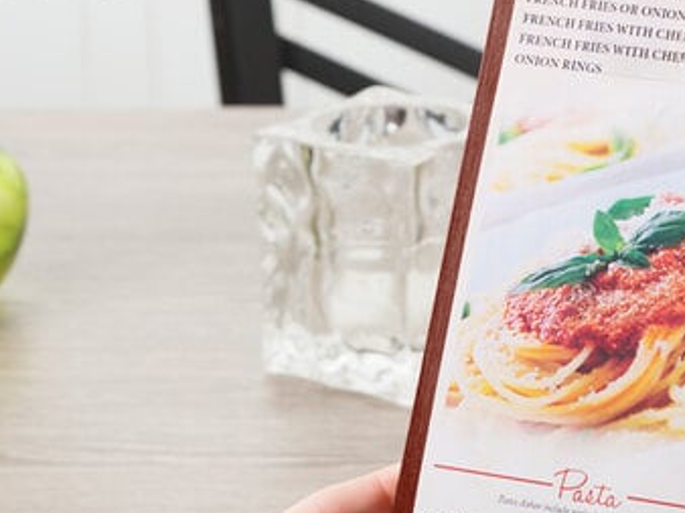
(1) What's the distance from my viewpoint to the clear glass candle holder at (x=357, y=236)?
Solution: approx. 102 centimeters
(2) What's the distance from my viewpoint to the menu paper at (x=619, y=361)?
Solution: approx. 82 centimeters
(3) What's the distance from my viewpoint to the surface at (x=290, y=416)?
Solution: approx. 101 centimeters
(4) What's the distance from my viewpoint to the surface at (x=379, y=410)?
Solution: approx. 102 centimeters
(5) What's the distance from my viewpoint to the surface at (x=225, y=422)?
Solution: approx. 101 centimeters
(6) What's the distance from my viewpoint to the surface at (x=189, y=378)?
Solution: approx. 104 centimeters
